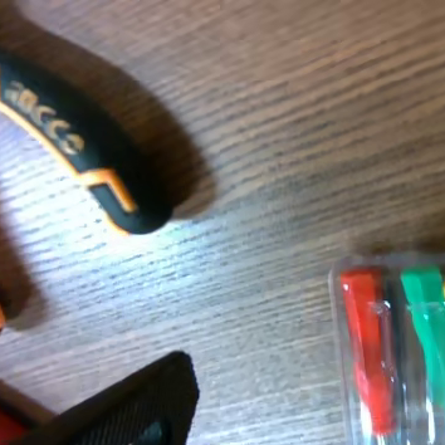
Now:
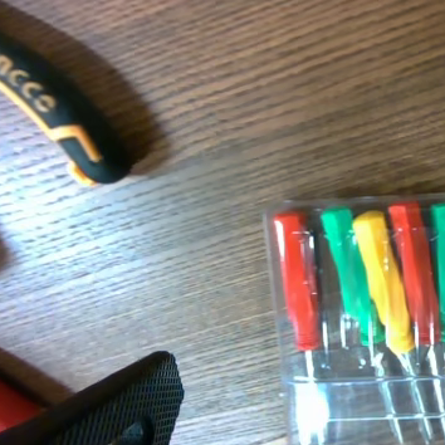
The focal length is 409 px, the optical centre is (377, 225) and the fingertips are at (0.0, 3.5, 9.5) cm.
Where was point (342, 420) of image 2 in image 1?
out of view
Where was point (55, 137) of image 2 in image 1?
[84, 184]
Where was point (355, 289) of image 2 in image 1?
out of view
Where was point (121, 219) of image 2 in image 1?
[163, 269]
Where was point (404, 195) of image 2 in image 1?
out of view
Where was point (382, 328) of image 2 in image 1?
out of view
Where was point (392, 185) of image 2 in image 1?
out of view
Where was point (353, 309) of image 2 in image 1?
[444, 400]
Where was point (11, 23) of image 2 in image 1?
[44, 50]
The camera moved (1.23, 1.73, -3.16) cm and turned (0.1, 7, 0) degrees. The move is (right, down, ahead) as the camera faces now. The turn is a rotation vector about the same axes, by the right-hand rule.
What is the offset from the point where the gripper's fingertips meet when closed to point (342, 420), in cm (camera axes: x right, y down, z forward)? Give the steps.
In image 1: out of view, so can't triangulate
Depth by eye ≈ 17.2 cm
Right of the camera = (x − centre x) × depth ÷ focal length = (342 − 377) × 17.2 ÷ 409 = -1.5 cm
Down from the camera = (y − centre y) × depth ÷ focal length = (420 − 225) × 17.2 ÷ 409 = 8.2 cm
From the fingertips = (right, down, depth) − fingertips = (-1.5, 8.2, 17.2) − (0.0, 3.5, 9.5) = (-1.5, 4.7, 7.7) cm
Between the fingers? no
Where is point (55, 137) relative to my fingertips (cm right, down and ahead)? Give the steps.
In image 1: (84, 184)
Lens distortion: small
Without the rotation = (84, 184) rotated by (-0.1, -7, 0) degrees = (1, 180)
Parallax in x = 1 − 55 = -54 px
Pixels from centre = 1 − 377 = -376 px
Depth = (focal length × move right − pixels from centre × move ahead) ÷ parallax = (409 × 1.23 − (-376) × (-3.16)) ÷ (-54) = (503.07 − 1188.16) ÷ (-54) = -685.09 ÷ (-54) = 12.7 cm
Right of the camera = (x − centre x) × depth ÷ focal length = (55 − 377) × 12.7 ÷ 409 = -10.0 cm
Down from the camera = (y − centre y) × depth ÷ focal length = (137 − 225) × 12.7 ÷ 409 = -2.7 cm
From the fingertips = (right, down, depth) − fingertips = (-10.0, -2.7, 12.7) − (0.0, 3.5, 9.5) = (-10.0, -6.2, 3.2) cm
Between the fingers? no
